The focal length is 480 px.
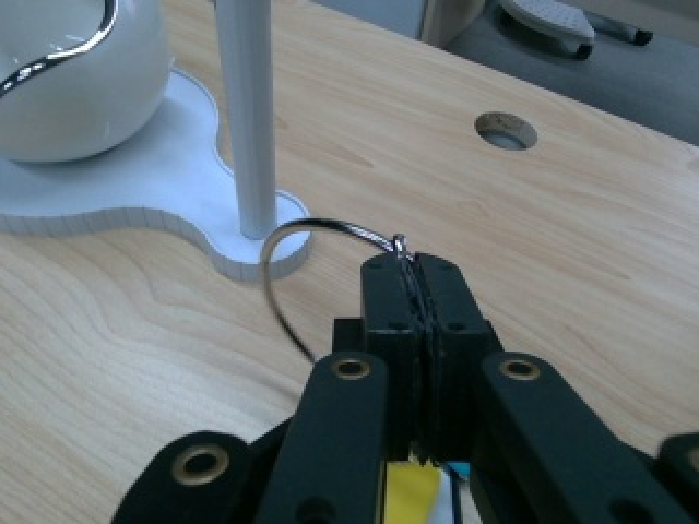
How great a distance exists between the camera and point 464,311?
85 mm

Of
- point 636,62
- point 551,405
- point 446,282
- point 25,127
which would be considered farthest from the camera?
point 636,62

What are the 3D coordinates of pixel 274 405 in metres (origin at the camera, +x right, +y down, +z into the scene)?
(-0.033, 0.064, 0.213)

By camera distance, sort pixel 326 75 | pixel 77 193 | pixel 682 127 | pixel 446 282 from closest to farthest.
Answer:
pixel 446 282, pixel 77 193, pixel 326 75, pixel 682 127

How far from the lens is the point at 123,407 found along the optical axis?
207 millimetres

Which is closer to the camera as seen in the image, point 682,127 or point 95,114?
point 95,114

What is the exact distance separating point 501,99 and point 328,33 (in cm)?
17.0

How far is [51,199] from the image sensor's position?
26.1cm

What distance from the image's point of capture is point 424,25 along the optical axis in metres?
1.48

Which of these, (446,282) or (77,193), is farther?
(77,193)

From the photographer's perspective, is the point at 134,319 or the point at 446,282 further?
the point at 134,319

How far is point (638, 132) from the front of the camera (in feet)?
1.24

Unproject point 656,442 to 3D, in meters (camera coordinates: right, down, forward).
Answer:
(0.143, 0.084, 0.215)

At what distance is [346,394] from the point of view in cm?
6.5

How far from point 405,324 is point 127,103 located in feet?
0.77

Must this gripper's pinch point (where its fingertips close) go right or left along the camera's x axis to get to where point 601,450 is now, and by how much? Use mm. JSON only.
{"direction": "right", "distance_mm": 17}

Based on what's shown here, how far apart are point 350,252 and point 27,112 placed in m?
0.17

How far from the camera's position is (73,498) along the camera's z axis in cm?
18.3

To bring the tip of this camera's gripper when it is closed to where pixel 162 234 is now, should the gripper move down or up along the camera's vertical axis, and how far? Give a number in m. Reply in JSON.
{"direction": "up", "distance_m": 0.022}

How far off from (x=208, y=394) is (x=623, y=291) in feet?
0.76

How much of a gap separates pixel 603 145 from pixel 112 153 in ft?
1.15

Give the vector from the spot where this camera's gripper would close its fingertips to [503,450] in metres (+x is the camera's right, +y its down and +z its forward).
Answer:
(0.008, 0.018, -0.050)

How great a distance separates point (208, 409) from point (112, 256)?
0.344 ft

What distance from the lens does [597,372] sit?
0.23 meters

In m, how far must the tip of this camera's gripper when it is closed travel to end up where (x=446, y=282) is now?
0.02

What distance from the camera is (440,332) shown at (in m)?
0.08

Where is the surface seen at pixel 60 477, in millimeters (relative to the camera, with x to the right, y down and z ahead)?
(-113, 84, 188)
